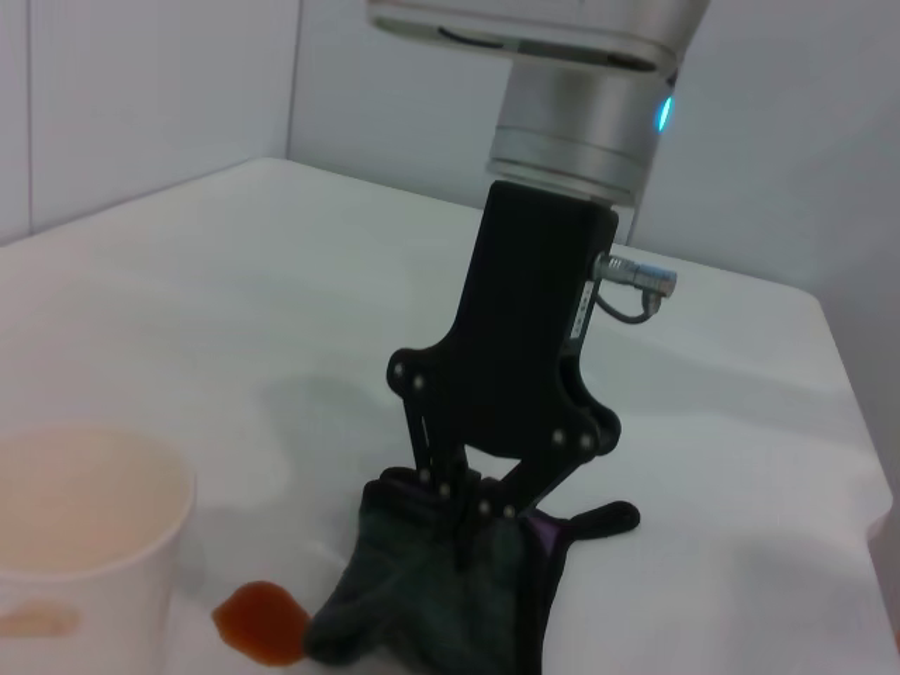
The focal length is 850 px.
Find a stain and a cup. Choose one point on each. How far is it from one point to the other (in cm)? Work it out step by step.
Stain: pixel (260, 622), depth: about 32.8 cm
Cup: pixel (78, 528), depth: about 28.0 cm
Offset in the image plane: about 6.8 cm
Depth offset = 32.8 - 28.0 = 4.8 cm
Distance = sqrt(offset in the image plane^2 + depth offset^2) = sqrt(6.8^2 + 4.8^2) = 8.3 cm
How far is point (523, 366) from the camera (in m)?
0.299
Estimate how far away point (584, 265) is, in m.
0.283
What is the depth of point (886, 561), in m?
0.812
